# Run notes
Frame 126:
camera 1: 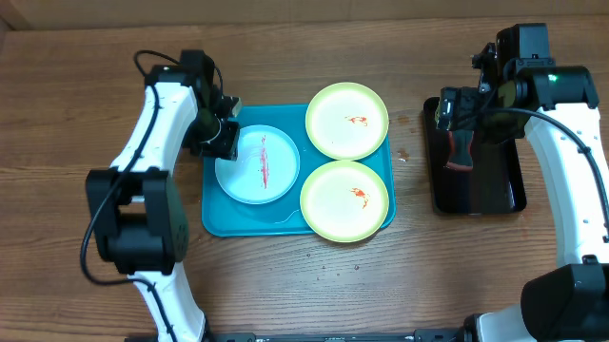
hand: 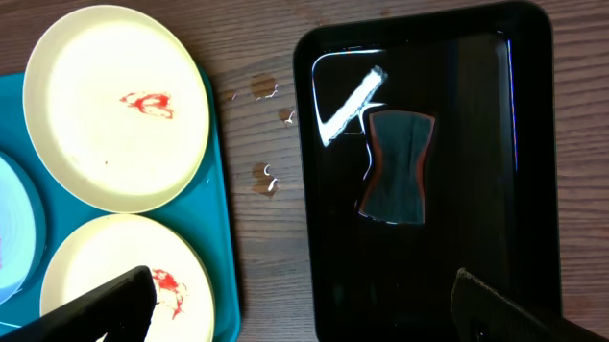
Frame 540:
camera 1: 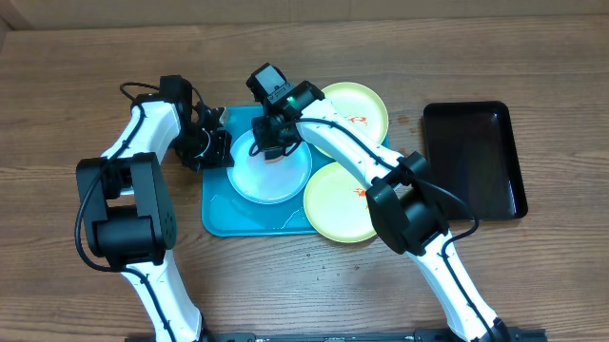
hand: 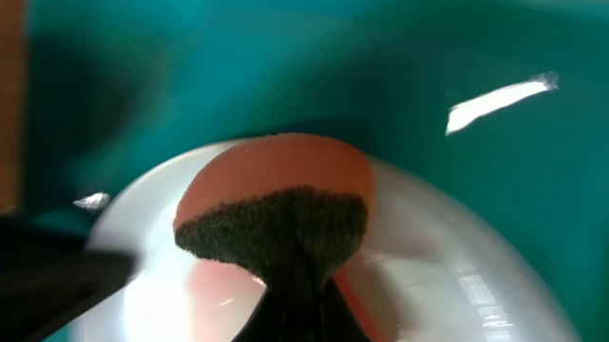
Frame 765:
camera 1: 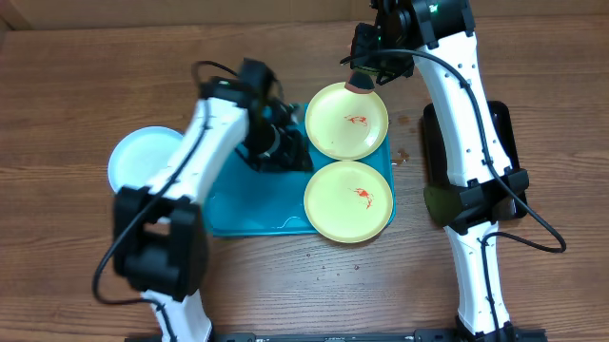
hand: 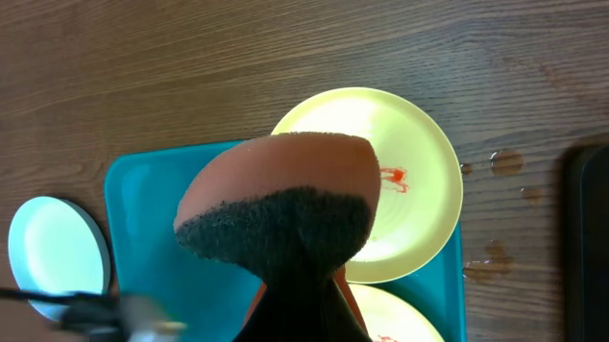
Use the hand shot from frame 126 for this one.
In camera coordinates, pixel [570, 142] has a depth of 10.1 in.
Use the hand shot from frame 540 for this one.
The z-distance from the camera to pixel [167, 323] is 5.4 in.
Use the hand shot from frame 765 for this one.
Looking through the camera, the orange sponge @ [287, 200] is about 2.6 in away.
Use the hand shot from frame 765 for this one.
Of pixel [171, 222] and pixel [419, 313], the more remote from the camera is pixel [171, 222].
